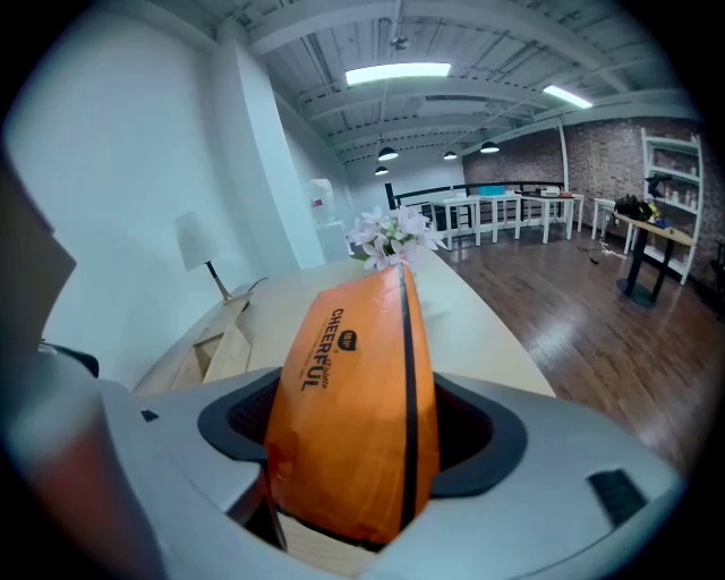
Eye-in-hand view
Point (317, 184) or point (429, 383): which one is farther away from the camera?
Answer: point (317, 184)
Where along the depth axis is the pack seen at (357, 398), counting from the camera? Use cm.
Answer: 7.4cm
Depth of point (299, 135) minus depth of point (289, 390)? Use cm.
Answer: 208.4cm
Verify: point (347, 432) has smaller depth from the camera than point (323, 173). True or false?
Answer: true
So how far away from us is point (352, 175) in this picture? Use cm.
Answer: 459.0cm
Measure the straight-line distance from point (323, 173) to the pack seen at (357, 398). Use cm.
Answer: 379.9cm
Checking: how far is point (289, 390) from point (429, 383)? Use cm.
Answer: 7.7cm
